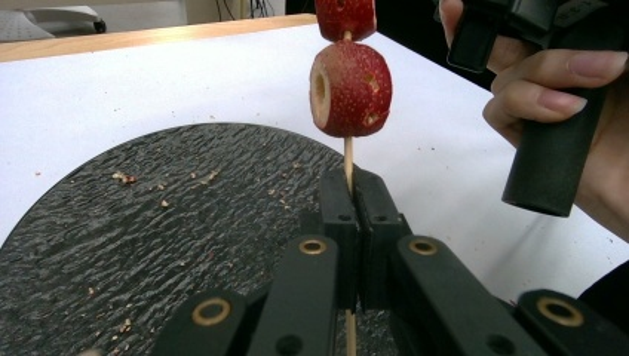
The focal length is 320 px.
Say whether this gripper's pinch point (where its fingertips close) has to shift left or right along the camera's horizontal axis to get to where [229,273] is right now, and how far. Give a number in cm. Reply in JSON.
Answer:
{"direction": "left", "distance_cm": 5.6}

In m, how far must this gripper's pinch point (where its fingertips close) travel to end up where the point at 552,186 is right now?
0.081

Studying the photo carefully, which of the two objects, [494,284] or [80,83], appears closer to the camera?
[494,284]

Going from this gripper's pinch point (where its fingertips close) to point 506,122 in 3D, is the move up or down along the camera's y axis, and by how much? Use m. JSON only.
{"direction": "up", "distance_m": 0.032}

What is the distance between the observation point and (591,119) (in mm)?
122

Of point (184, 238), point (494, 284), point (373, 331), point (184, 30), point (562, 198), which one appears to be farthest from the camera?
point (184, 30)

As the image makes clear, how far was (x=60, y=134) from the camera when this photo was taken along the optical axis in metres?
0.244

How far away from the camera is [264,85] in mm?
347

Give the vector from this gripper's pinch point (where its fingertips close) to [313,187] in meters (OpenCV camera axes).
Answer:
(-0.010, -0.001, 0.115)

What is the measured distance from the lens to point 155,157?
0.714 ft

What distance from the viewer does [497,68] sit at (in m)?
0.154

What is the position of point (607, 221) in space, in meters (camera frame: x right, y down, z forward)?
(0.119, 0.018, 0.130)

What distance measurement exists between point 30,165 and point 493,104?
0.285m

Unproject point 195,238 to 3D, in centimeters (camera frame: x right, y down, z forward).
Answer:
(-7.0, 3.5, 18.7)

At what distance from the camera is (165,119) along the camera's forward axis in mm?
277

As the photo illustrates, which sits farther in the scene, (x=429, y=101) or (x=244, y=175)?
(x=429, y=101)

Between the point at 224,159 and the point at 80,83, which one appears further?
the point at 80,83

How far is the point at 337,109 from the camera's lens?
80mm

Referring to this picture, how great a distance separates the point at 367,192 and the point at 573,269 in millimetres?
227

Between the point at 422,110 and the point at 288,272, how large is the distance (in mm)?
338

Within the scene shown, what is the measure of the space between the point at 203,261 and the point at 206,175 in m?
0.066

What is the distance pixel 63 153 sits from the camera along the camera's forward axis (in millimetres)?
231

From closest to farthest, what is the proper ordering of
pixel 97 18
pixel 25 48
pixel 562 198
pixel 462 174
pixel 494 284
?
pixel 562 198, pixel 494 284, pixel 462 174, pixel 25 48, pixel 97 18

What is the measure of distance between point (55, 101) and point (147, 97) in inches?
2.79

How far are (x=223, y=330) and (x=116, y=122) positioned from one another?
0.267 meters

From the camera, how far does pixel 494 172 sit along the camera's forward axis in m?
0.297

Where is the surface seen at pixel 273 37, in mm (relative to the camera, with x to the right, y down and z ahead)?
(-57, -195, 445)
